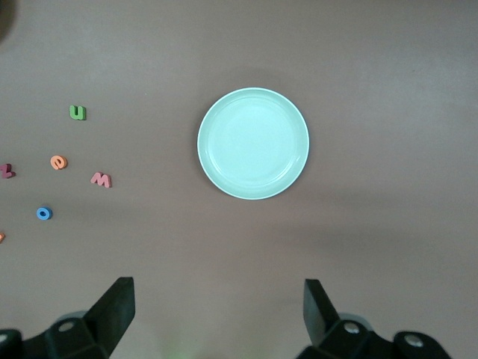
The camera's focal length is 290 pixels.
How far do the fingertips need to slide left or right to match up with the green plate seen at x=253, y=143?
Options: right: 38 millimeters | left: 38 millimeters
right: 38 millimeters
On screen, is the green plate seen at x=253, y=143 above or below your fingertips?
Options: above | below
above
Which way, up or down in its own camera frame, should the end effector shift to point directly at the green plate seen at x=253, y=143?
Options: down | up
up
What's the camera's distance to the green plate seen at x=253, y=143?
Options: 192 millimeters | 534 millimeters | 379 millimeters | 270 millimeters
534 millimeters
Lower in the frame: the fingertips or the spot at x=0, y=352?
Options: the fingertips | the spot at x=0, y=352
the spot at x=0, y=352
